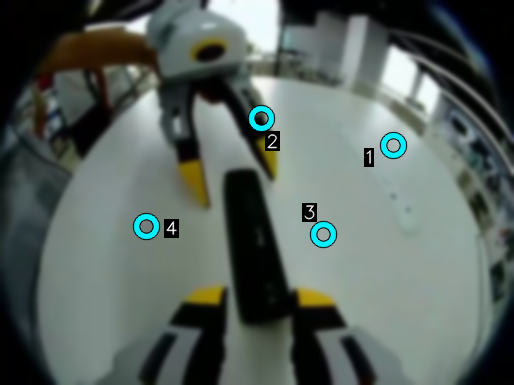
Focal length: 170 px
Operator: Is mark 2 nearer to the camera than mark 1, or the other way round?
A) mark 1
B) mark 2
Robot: B
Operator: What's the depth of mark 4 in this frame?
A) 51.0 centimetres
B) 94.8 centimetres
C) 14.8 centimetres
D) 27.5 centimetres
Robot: C
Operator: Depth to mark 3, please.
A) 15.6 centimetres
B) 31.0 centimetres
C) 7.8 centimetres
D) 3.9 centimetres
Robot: A
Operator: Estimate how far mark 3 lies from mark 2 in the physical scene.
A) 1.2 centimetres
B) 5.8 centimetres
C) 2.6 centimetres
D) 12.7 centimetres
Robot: D
